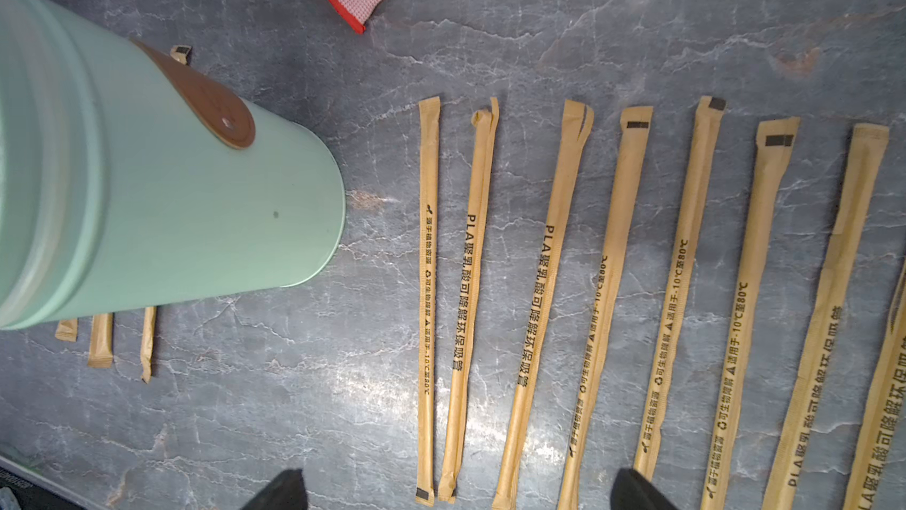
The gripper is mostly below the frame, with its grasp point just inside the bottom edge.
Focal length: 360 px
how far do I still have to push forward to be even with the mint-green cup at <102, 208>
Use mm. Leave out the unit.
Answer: 42
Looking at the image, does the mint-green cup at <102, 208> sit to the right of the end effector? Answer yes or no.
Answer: no
